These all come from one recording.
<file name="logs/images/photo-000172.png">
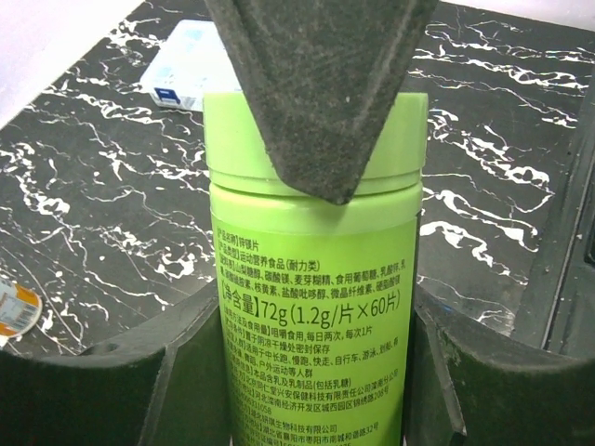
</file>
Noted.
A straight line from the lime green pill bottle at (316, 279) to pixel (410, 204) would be 1in long.
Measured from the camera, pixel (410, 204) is 3in away.
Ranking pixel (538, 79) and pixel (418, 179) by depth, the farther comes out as pixel (538, 79).
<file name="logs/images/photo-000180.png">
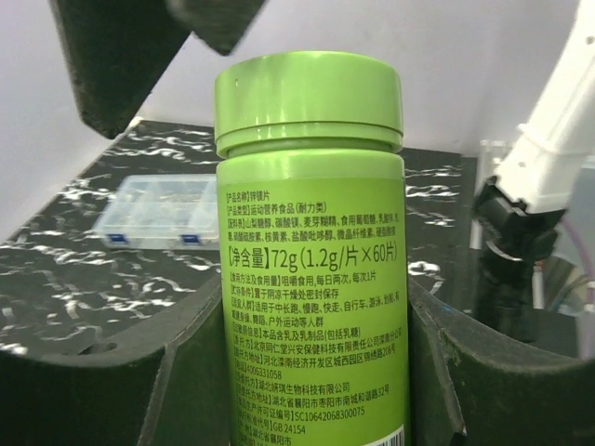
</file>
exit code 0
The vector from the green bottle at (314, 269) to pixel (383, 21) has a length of 25in.
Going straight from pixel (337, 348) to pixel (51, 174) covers 33in.
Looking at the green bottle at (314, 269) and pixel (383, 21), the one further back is pixel (383, 21).
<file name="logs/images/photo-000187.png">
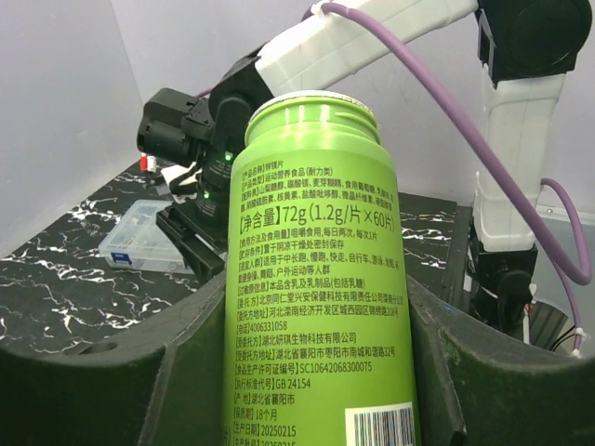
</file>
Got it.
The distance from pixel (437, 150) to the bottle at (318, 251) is 27in.
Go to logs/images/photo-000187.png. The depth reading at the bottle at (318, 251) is 4in.
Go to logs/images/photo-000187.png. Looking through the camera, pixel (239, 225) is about 4in away.
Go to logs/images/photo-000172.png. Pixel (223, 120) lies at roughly 3in from the camera.
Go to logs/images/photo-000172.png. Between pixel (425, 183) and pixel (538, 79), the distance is 9in.
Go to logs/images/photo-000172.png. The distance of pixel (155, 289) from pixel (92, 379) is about 16in.
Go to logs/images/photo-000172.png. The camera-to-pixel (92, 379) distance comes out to 2in.
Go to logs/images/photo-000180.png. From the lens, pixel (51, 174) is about 31in away.
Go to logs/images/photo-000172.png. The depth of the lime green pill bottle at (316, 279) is 3in.
